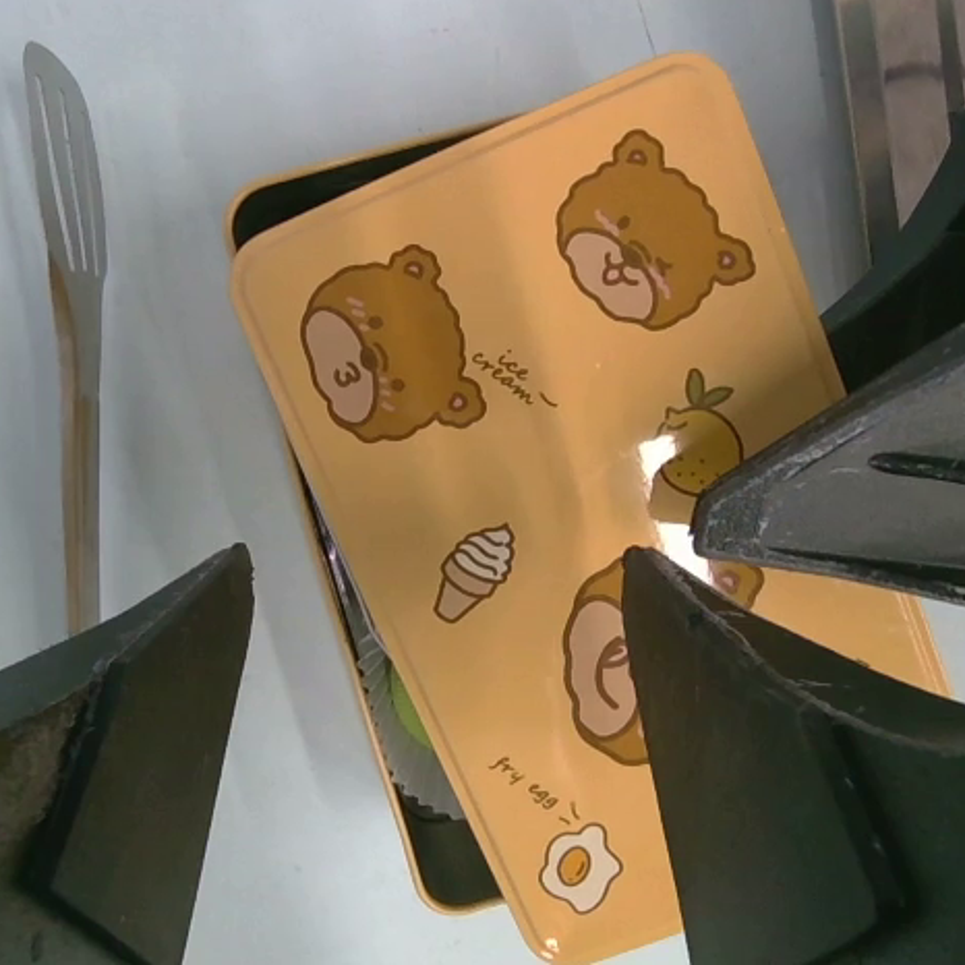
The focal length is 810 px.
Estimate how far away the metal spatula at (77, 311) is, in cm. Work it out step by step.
Actual size ≈ 14.5 cm
Edge pixels: (57, 58), (99, 581)
Size in the image = √((99 - 57)² + (581 - 58)²) = 525 px
Depth = focal length × actual size / size in the image = 810 × 14.5 / 525 = 22.4 cm
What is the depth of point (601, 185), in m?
0.175
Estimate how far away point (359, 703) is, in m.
0.242
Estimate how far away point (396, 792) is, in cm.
22.0
